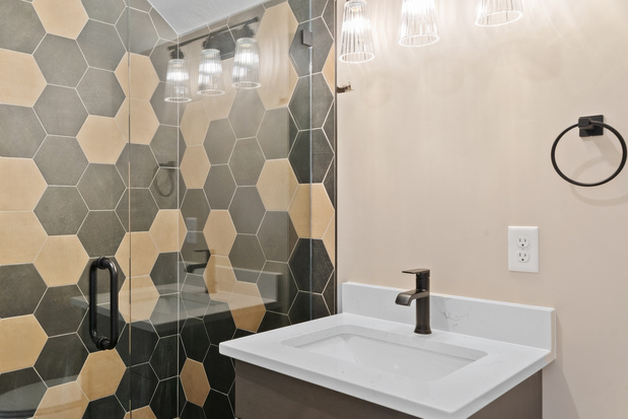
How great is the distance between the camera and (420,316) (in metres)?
1.59

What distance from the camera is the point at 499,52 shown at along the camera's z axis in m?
1.56

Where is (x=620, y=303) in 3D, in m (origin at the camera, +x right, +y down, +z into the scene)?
(0.78, 0.24, 1.36)

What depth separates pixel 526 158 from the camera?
151cm

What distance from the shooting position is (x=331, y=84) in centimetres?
196

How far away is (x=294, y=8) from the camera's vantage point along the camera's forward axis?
195 centimetres

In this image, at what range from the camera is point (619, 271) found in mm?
1365

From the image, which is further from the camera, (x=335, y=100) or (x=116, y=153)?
(x=335, y=100)

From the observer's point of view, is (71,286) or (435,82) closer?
(71,286)

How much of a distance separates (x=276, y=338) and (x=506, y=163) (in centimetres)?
86

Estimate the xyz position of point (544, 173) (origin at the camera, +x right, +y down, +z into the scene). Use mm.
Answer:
(638, -98, 1477)

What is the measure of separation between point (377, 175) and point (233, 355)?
827 mm

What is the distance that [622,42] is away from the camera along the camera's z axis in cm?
137

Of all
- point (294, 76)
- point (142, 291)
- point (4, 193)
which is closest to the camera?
point (4, 193)

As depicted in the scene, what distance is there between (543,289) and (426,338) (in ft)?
1.16

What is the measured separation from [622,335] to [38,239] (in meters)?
1.57

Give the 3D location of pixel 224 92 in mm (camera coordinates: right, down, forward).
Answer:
(-307, -393, 1668)

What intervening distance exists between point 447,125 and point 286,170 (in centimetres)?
61

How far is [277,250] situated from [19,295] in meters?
0.89

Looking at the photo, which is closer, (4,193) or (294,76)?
(4,193)

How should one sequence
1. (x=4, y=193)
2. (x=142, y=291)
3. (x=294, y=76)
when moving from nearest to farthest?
(x=4, y=193), (x=142, y=291), (x=294, y=76)

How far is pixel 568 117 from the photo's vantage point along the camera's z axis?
4.73 ft

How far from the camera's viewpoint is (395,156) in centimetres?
177
